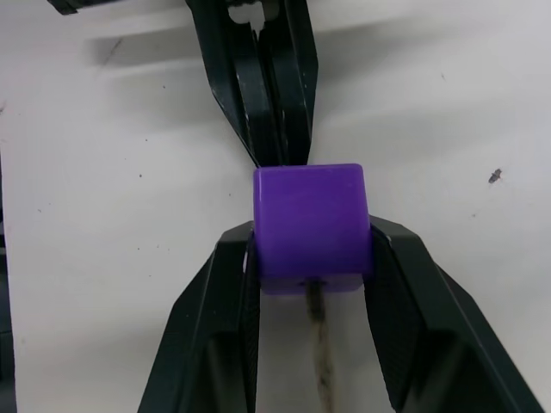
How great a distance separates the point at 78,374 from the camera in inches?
3.57

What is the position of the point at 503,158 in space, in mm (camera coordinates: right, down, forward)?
(86, -17, 126)

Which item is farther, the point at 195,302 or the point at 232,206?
the point at 232,206

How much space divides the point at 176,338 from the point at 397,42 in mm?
145

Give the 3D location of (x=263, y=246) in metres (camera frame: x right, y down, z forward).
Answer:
(-0.003, 0.010, 0.079)

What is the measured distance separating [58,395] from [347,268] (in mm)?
83

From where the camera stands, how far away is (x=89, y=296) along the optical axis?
0.324 ft

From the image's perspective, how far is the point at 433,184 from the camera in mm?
119

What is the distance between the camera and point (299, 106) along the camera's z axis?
9.9 cm

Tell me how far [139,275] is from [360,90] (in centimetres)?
10.4

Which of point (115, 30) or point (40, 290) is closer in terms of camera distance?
point (40, 290)

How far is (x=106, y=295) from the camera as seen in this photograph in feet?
0.325

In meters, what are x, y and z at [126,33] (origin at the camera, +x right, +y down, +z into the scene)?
(-0.063, -0.071, 0.141)

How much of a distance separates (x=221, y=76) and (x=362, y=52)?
7.2 cm

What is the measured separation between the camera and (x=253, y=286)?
0.073 meters

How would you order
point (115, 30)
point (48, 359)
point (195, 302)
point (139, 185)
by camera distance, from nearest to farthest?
point (195, 302), point (48, 359), point (139, 185), point (115, 30)

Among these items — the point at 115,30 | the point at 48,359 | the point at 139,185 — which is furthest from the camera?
the point at 115,30

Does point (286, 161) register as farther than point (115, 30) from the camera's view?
No

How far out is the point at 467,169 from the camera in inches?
4.84

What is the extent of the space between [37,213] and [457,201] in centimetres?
14.1

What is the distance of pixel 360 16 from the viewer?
146 mm

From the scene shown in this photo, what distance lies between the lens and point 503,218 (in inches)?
4.56
